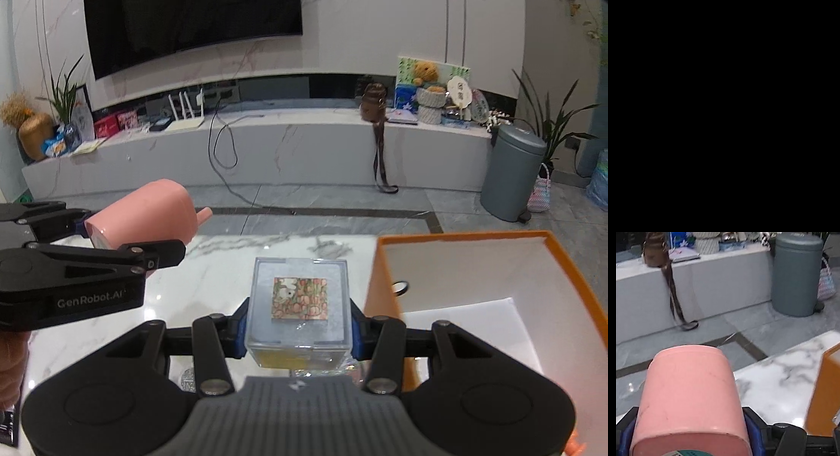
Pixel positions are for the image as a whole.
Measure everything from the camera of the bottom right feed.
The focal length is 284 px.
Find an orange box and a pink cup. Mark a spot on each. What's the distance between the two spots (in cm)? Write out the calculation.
Orange box: at (837, 381), depth ≈ 26.2 cm
Pink cup: at (691, 415), depth ≈ 10.9 cm
Difference across the image ≈ 14.8 cm
Depth difference = 26.2 - 10.9 = 15.3 cm
Total distance = √(difference across the image² + depth difference²) = √(14.8² + 15.3²) = 21.3 cm
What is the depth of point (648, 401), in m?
0.125
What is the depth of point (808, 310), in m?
1.399
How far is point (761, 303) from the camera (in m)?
1.551
